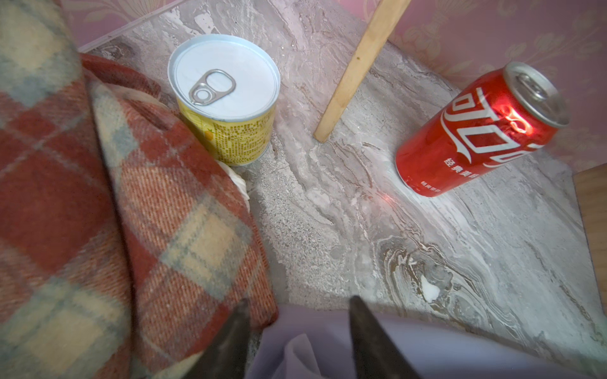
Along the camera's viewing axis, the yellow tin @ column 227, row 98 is 6 inches out.
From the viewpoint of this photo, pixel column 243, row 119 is 5 inches away.
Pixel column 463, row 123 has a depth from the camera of 6 inches.
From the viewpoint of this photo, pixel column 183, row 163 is 5 inches away.
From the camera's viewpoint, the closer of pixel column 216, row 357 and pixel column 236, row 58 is pixel column 216, row 357.
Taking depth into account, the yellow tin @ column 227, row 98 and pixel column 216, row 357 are 5 inches apart.
